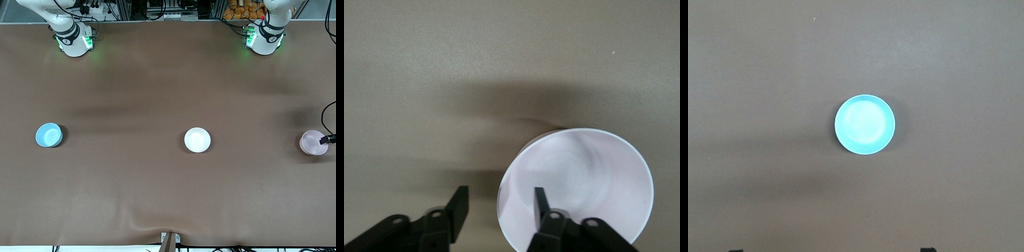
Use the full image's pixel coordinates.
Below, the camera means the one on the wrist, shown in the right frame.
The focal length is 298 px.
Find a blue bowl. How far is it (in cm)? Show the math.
Location: (865, 124)
Endpoints: (834, 124), (895, 124)
Apparent span = 895 - 834 = 61 px
True span ≈ 12.4 cm
Depth = focal length · true span / apparent span = 298 · 12.4 / 61 = 60.6 cm
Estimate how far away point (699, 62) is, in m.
0.601
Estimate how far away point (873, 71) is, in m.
0.604
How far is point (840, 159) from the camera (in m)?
0.642
